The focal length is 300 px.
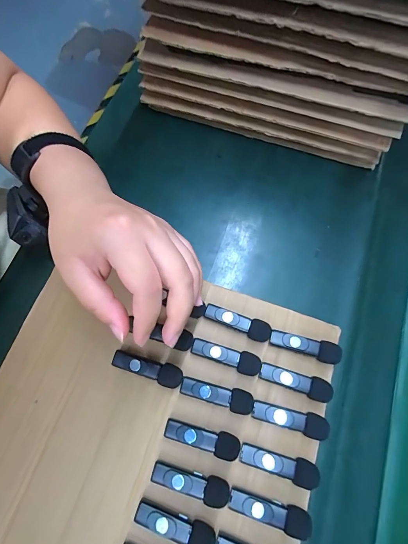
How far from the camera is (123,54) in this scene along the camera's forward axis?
1319mm

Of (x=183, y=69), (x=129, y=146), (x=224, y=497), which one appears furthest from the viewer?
(x=129, y=146)

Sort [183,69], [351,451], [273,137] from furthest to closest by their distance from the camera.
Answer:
[273,137] > [183,69] > [351,451]

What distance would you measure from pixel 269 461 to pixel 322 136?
0.330 m

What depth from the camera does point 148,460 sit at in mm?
264

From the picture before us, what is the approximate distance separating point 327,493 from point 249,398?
0.325 feet

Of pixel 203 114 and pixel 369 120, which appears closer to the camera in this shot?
pixel 369 120

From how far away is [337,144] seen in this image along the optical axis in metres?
0.333

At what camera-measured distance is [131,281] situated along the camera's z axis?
178 millimetres

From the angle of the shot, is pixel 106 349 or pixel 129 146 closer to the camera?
pixel 106 349

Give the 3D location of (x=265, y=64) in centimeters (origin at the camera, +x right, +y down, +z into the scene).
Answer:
(6.3, -21.0, 29.1)

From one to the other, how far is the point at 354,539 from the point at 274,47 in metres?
0.440

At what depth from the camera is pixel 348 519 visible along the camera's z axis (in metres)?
0.257

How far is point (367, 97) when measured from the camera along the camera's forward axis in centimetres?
28.9

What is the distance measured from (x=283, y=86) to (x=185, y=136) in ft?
0.465

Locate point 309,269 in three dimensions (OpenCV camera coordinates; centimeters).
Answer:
(11.3, -0.3, 31.9)

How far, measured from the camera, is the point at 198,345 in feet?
0.923

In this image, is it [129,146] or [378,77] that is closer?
[378,77]

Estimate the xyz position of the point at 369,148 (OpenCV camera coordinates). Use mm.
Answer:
(184, -137, 324)

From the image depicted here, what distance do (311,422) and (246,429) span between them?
56 millimetres

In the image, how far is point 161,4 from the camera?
0.906 ft

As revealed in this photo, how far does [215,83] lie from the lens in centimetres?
31.6

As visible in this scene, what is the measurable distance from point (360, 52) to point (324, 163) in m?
0.121
